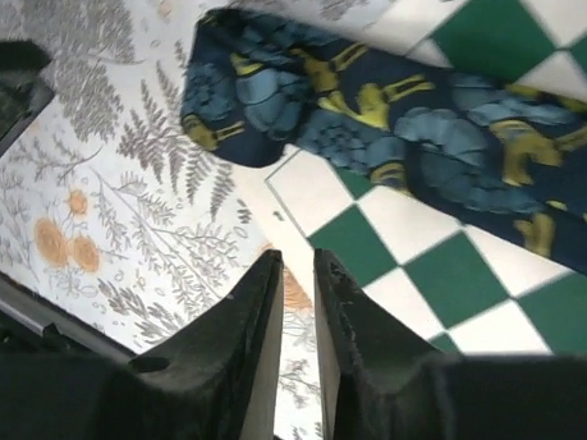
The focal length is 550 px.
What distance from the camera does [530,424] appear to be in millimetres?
32

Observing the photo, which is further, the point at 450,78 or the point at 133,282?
the point at 133,282

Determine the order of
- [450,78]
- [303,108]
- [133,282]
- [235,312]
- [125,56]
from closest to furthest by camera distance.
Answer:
[235,312] < [450,78] < [303,108] < [125,56] < [133,282]

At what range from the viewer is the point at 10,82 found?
0.197 m

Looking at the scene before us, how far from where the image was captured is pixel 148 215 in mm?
351

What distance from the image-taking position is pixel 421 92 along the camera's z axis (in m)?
0.219

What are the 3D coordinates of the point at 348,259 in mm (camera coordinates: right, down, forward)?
(27, 19, 279)

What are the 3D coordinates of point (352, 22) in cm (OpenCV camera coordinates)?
(2.6, -8.7, 24.0)

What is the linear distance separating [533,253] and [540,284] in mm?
21

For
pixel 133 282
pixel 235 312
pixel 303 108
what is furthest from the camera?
pixel 133 282

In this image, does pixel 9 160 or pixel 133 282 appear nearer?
pixel 133 282

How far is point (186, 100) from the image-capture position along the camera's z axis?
246mm

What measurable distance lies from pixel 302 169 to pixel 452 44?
9.5cm

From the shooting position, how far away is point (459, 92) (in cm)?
21.1

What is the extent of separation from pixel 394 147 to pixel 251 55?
0.073 meters

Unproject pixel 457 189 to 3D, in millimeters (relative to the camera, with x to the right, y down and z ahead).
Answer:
(68, -13, 228)

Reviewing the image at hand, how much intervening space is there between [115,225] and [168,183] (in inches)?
2.50

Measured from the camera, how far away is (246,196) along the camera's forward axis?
30.3cm

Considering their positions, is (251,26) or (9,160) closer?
(251,26)

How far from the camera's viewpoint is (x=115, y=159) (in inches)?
13.87

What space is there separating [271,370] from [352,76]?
155 mm

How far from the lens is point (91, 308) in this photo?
1.374ft
